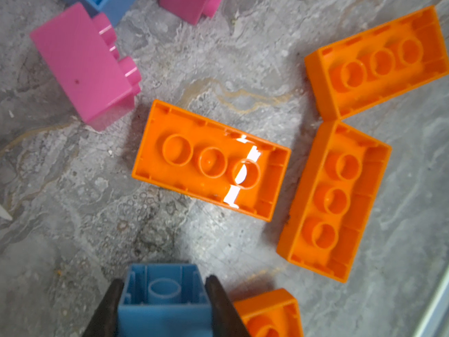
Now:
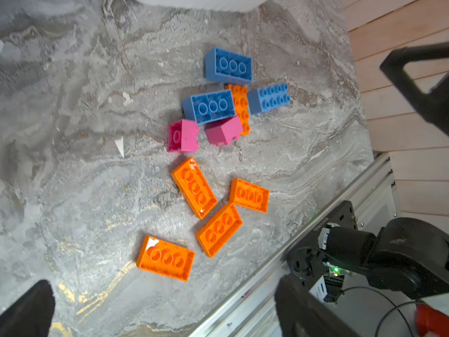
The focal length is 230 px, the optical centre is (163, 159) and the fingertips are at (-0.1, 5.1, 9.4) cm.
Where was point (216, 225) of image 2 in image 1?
[319, 198]
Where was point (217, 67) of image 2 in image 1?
out of view
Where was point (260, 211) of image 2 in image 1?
[427, 79]
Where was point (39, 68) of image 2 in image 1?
out of view
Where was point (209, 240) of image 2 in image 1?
[317, 243]
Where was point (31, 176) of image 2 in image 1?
out of view
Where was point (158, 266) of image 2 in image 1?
out of view
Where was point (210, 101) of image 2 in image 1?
out of view
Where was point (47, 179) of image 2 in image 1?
out of view
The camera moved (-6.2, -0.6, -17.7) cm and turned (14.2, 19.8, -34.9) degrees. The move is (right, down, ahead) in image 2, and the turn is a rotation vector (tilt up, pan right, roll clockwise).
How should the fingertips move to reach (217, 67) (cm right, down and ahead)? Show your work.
Match in image 1: out of view, so can't triangulate
Depth by eye: about 29.0 cm
Right of the camera: about 6.8 cm
Down from the camera: about -10.9 cm
From the fingertips = (right, down, depth) - fingertips = (6.8, -10.9, 29.0) - (-0.1, 5.1, 9.4) = (6.9, -16.0, 19.6) cm
Would the fingertips close on that exact spot? no
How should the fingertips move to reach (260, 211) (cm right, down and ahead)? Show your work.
Match in image 1: (427, 79)
Lens distortion: small, but non-square pixels can throw off triangulation
Depth by eye: about 32.0 cm
Right of the camera: about 13.6 cm
Down from the camera: about 6.8 cm
From the fingertips = (right, down, depth) - fingertips = (13.6, 6.8, 32.0) - (-0.1, 5.1, 9.4) = (13.7, 1.7, 22.6) cm
Would the fingertips close on that exact spot? no
